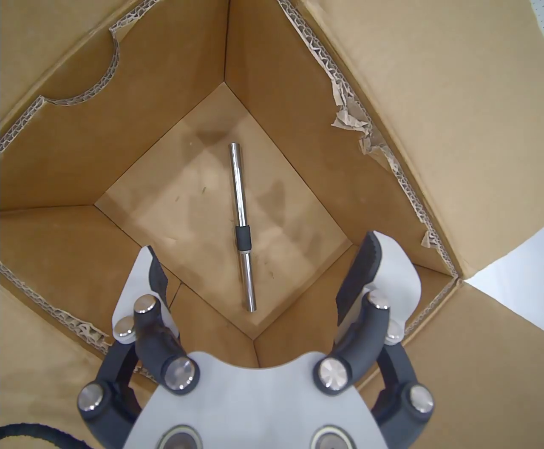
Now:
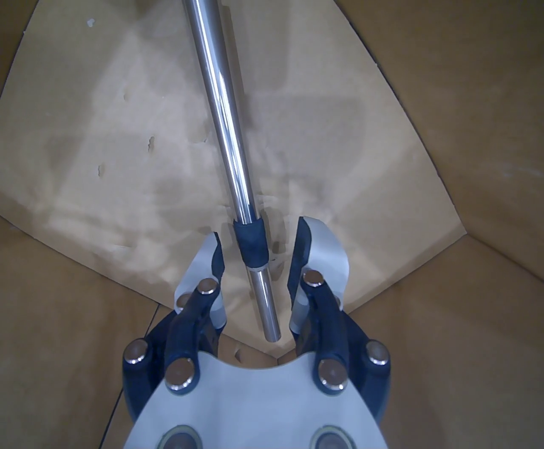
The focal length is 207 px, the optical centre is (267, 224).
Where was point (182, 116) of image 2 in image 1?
[219, 180]
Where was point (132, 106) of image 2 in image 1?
[199, 174]
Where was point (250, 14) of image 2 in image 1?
[250, 149]
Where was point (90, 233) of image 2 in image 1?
[158, 230]
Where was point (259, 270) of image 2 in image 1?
[246, 253]
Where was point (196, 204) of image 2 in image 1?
[217, 219]
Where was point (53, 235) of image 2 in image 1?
[135, 230]
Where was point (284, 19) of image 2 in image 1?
[261, 151]
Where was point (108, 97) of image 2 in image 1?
[190, 169]
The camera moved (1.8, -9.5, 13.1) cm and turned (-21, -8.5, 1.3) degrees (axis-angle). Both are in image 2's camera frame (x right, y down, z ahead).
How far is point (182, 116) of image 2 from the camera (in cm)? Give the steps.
Same point in image 1: (219, 180)
Lens distortion: small
Without the rotation = (219, 180) rotated by (21, 8.5, -1.3) degrees = (244, 93)
Parallax in x = 244 - 182 = 62 px
Pixels from centre = 244 - 267 = -23 px
Depth = (focal length · move right - pixels from centre · move ahead) / parallax = (207 · 1.8 - (-23) · 13.1) / 62 = (372.6 - (-301.3)) / 62 = 673.9 / 62 = 10.9 cm
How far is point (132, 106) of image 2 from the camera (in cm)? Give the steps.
Same point in image 1: (199, 174)
Lens distortion: too large to triangulate
Depth ≈ 10.4 cm
